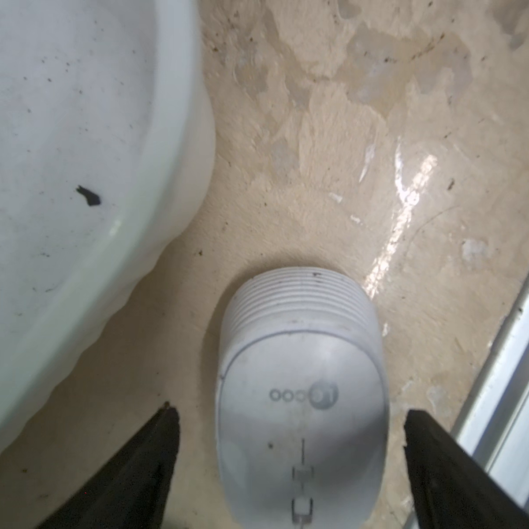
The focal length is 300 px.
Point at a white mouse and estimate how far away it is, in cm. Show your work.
Pixel: (301, 402)
Edges: (215, 397), (388, 397)
Apparent size = 388 - 215 = 173 px
True size ~ 4.9 cm
Depth = focal length * true size / apparent size = 300 * 4.9 / 173 = 8.5 cm
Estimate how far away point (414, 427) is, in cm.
9.1
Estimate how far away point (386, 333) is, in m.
0.115
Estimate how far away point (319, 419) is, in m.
0.082
